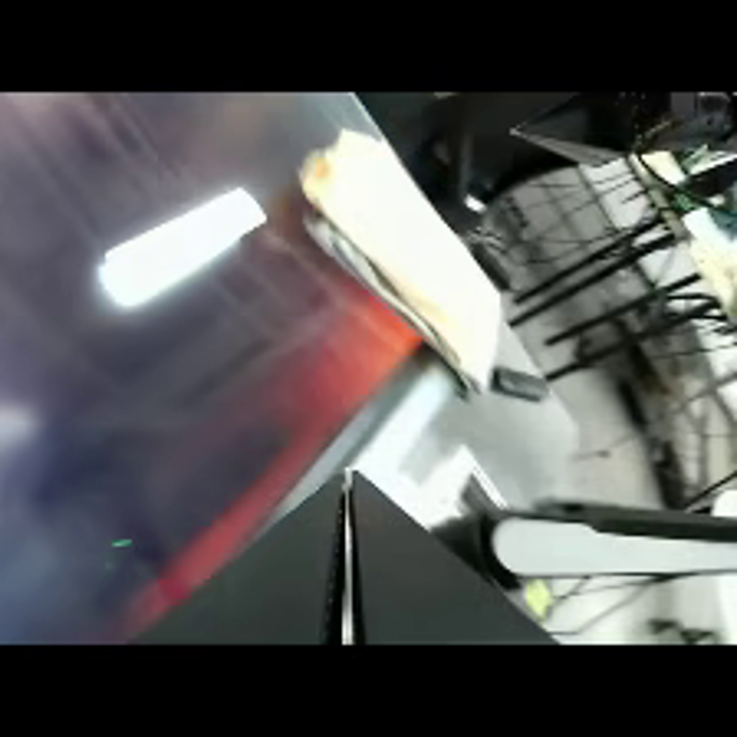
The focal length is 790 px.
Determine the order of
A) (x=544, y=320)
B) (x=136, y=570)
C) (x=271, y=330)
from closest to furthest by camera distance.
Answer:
(x=136, y=570) < (x=271, y=330) < (x=544, y=320)

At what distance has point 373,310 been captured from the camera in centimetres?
95.9

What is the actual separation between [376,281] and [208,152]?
0.841 ft

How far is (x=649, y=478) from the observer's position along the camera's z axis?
3471 millimetres

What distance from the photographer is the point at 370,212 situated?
3.312ft

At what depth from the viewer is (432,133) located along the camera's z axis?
185.9cm

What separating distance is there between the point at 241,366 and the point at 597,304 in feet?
11.048

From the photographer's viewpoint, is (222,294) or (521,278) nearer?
(222,294)

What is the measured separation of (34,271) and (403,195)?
61.1 centimetres

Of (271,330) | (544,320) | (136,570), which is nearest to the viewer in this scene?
(136,570)

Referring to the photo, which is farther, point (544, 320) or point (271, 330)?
point (544, 320)

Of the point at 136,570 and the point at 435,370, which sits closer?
the point at 136,570

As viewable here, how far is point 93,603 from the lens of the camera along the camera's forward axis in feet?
1.775

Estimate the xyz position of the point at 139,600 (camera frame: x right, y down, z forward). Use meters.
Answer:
(-0.147, 0.158, 0.569)

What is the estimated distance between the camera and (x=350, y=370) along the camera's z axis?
871mm

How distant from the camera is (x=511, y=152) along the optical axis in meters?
1.875

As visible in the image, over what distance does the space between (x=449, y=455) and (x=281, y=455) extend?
284mm

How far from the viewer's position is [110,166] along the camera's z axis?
0.724 metres

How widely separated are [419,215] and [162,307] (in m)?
0.523

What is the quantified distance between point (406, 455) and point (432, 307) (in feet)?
0.752

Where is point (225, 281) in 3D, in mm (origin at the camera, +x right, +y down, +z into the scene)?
(-116, -98, 777)

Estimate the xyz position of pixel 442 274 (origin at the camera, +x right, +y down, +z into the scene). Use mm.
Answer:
(135, -146, 1083)

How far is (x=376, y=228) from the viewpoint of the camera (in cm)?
100.7
